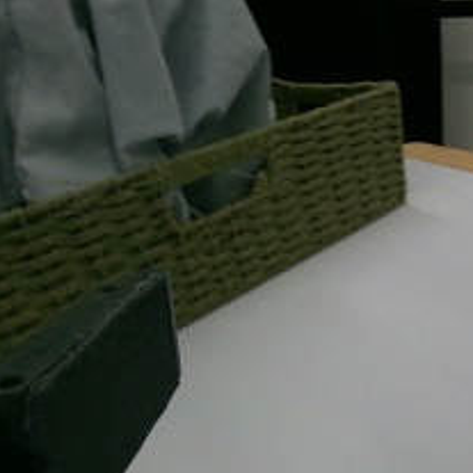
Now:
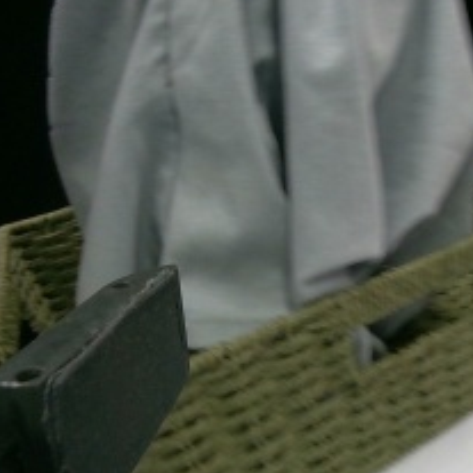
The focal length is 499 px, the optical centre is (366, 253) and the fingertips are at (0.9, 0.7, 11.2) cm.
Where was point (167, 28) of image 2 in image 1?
out of view
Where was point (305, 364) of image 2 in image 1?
[134, 213]
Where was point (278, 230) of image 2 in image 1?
[102, 113]
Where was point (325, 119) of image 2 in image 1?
[119, 32]
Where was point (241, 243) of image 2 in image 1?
[76, 125]
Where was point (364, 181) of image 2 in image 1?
[158, 77]
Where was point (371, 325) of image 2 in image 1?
[184, 190]
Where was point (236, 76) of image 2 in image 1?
[59, 5]
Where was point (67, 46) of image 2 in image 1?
out of view
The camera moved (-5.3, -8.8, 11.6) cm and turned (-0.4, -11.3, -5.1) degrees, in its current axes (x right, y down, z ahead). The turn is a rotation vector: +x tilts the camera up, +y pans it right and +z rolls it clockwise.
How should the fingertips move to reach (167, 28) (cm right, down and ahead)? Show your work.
Same point in image 1: out of view, so can't triangulate
Depth by eye ≈ 19.6 cm
Right of the camera = (x - centre x) × depth / focal length = (167 - 366) × 19.6 / 499 = -7.8 cm
Down from the camera = (y - centre y) × depth / focal length = (28 - 253) × 19.6 / 499 = -8.8 cm
Offset = (right, down, depth) - fingertips = (-7.8, -8.8, 19.6) - (0.9, 0.7, 11.2) = (-8.7, -9.5, 8.4) cm
Between the fingers? no
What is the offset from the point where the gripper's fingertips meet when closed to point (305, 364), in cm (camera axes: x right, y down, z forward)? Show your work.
Same point in image 1: (134, 213)
Lens distortion: small
Without the rotation = (134, 213) rotated by (0.4, 11.3, 5.1) degrees = (249, 197)
Shift in y = 197 - 364 = -167 px
Pixels from centre = 197 - 253 = -56 px
Depth = (focal length × move down - pixels from centre × move ahead) / shift = (499 × (-8.8) - (-56) × 11.6) / (-167) = (-4391.2 - (-649.6)) / (-167) = -3741.6 / (-167) = 22.4 cm
Right of the camera = (x - centre x) × depth / focal length = (305 - 366) × 22.4 / 499 = -2.7 cm
Down from the camera = (y - centre y) × depth / focal length = (364 - 253) × 22.4 / 499 = 5.0 cm
Offset = (right, down, depth) - fingertips = (-2.7, 5.0, 22.4) - (0.9, 0.7, 11.2) = (-3.6, 4.3, 11.2) cm
Between the fingers? no
